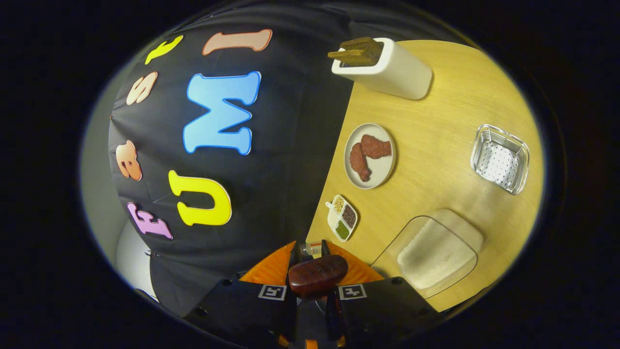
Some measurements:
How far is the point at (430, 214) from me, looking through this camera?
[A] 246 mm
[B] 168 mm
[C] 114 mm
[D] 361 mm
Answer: A
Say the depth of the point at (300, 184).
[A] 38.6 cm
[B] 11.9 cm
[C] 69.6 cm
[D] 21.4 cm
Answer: C
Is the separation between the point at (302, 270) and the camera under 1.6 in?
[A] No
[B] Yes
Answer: A
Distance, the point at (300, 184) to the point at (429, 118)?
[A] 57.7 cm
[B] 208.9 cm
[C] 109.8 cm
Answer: A
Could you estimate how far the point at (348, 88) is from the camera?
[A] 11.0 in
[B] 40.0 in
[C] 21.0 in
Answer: C
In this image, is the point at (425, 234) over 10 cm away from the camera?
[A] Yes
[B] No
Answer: A
